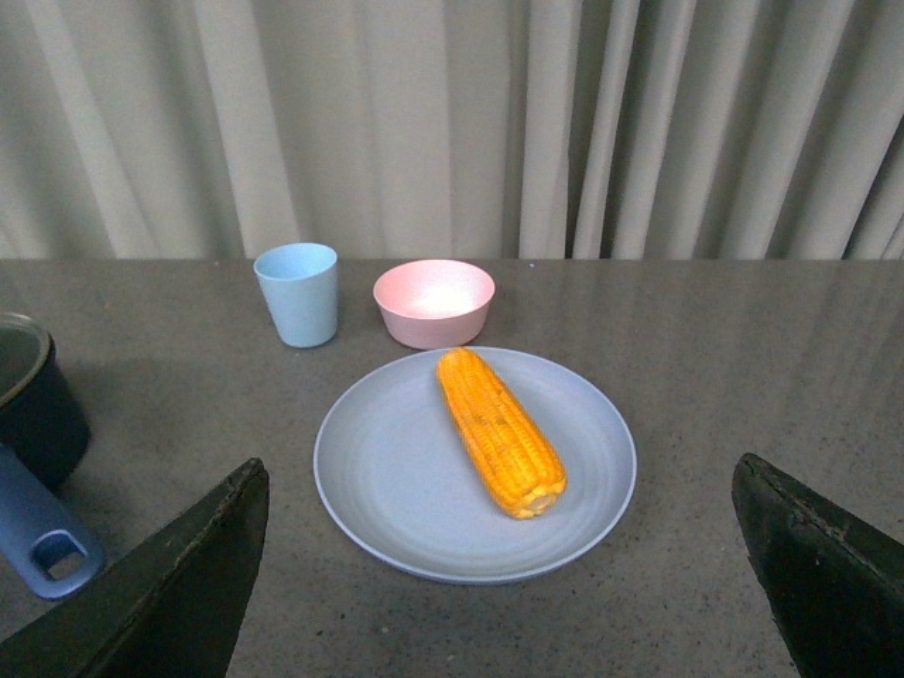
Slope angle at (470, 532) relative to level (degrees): 2 degrees
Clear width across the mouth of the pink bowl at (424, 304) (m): 0.11 m
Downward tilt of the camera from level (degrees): 33 degrees
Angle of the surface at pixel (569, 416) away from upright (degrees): 68 degrees
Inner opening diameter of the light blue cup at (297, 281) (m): 0.07 m
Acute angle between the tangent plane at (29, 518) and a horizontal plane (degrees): 7 degrees
